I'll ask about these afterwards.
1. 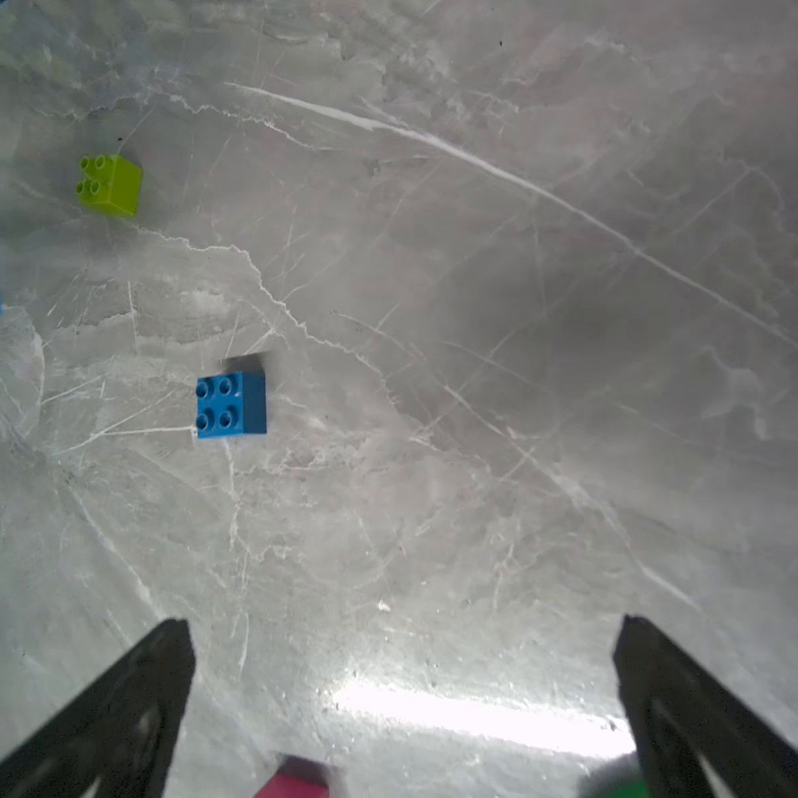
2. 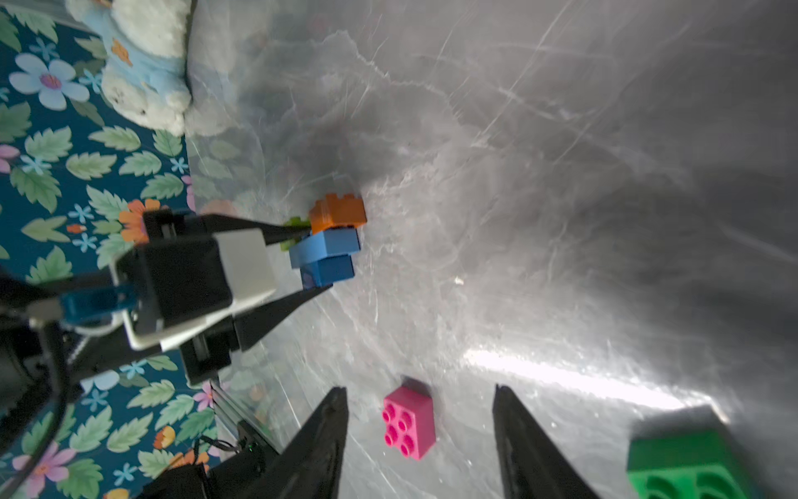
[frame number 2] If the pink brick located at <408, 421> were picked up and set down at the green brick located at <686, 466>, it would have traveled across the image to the right.
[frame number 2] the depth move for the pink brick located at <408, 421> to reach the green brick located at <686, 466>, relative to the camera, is closer
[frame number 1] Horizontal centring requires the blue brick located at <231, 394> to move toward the right.
